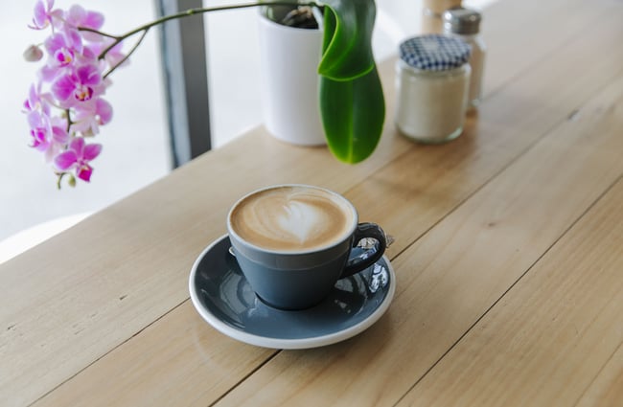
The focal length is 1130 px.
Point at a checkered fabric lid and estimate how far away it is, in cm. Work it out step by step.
Location: (434, 52)
Opposite edges: (400, 52), (471, 52)
Size in pixels = 471 - 400 = 71 px
Physical size ~ 6.9 cm
Depth = focal length * physical size / size in pixels = 1130 * 6.9 / 71 = 109.8 cm
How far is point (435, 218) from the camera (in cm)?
101.1
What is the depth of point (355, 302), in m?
0.891
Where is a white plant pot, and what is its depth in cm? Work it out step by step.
Location: (290, 82)
Opposite edges: (283, 25), (298, 145)
Size in pixels = sqrt((298 - 283)**2 + (145 - 25)**2) = 121 px
Physical size ~ 11.7 cm
Depth = focal length * physical size / size in pixels = 1130 * 11.7 / 121 = 109.3 cm
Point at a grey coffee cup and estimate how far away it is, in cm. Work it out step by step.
Location: (306, 263)
Opposite edges: (242, 271), (384, 244)
Size in pixels = sqrt((384 - 242)**2 + (271 - 244)**2) = 145 px
Physical size ~ 10.9 cm
Depth = focal length * physical size / size in pixels = 1130 * 10.9 / 145 = 84.9 cm
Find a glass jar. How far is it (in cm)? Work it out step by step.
Location: (432, 87)
Opposite edges: (427, 143), (436, 34)
Size in pixels = sqrt((436 - 427)**2 + (143 - 34)**2) = 109 px
Physical size ~ 10.6 cm
Depth = focal length * physical size / size in pixels = 1130 * 10.6 / 109 = 109.9 cm
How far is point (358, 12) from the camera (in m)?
0.959
